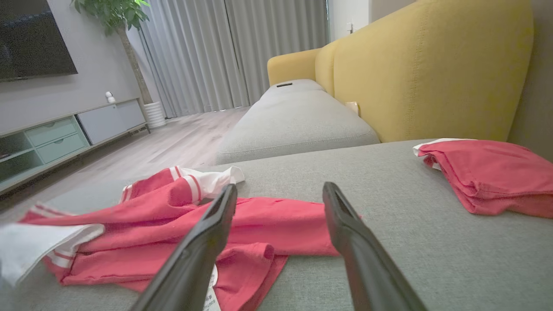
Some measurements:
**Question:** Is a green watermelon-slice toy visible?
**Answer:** No

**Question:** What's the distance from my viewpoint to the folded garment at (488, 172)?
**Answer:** ~24.9 centimetres

